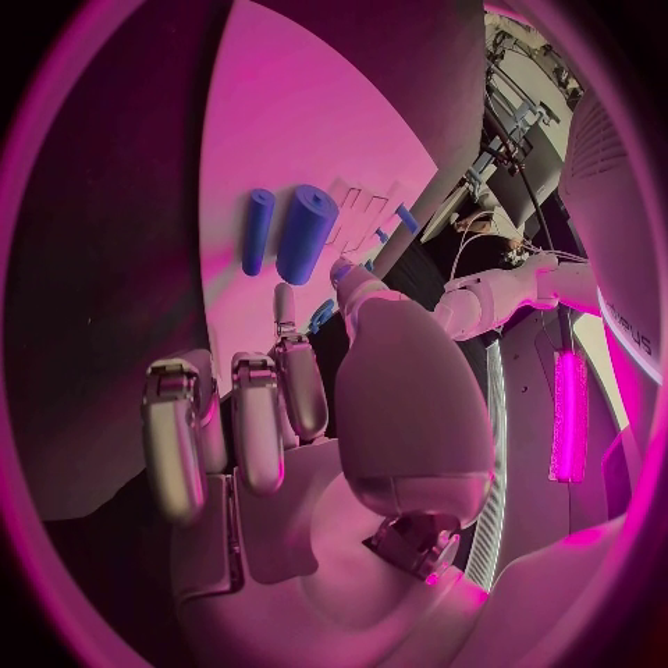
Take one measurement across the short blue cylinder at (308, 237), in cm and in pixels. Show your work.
True size ≈ 3.0 cm
Endpoints: (284, 228), (325, 243)
Size in the image = √((325 - 284)² + (243 - 228)²) = 44 px
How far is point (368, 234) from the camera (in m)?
0.25
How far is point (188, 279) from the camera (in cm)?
10.3
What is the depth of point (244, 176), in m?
0.08
